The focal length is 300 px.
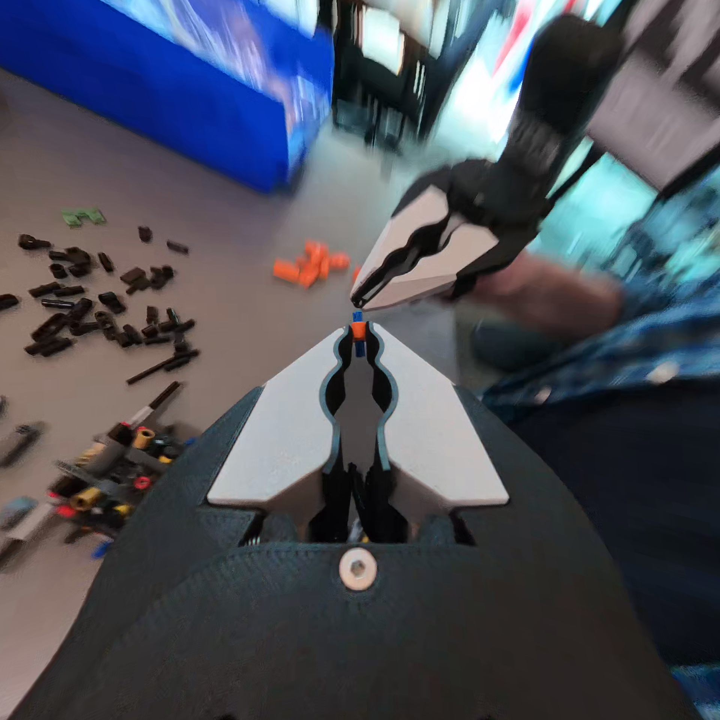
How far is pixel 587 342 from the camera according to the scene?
294 millimetres

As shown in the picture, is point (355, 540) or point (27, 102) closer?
point (355, 540)

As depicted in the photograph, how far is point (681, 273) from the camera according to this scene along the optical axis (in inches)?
90.94

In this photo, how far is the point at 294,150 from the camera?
322 mm

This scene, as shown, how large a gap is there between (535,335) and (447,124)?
11.542ft

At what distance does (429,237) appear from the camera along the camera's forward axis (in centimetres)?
22.1

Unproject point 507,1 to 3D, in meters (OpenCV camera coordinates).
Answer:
(0.654, -1.595, 1.343)

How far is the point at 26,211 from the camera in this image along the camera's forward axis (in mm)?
232

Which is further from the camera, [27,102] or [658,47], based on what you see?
[658,47]

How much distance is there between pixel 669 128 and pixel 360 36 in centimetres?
172.7

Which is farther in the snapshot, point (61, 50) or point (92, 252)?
point (61, 50)

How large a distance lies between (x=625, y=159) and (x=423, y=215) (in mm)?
472

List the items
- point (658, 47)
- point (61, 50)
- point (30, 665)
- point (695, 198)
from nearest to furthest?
point (30, 665) < point (61, 50) < point (658, 47) < point (695, 198)

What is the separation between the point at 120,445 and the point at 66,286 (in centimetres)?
13.6

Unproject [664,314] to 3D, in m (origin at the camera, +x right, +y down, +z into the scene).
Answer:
(0.246, -0.036, 0.244)

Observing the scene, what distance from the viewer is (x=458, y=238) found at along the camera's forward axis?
0.671 feet

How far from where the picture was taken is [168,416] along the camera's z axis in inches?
8.09

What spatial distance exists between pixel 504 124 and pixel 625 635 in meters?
4.412

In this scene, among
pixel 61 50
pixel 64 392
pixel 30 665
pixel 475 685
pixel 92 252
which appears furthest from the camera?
pixel 61 50

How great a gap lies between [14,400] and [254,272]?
187 mm

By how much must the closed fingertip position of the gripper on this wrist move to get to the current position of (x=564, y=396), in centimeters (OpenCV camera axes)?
(18.3, 4.8, 11.9)

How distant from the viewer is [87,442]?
0.596ft

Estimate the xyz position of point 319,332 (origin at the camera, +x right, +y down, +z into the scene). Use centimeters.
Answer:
(-3.9, -2.6, 28.7)

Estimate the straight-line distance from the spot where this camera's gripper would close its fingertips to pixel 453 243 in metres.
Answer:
0.103

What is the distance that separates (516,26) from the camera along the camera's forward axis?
3.023 m

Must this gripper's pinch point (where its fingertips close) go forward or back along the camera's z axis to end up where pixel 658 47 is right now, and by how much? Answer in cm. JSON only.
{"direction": "forward", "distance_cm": 23.5}

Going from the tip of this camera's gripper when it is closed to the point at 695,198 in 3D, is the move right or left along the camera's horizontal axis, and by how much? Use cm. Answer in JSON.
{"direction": "right", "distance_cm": 266.8}
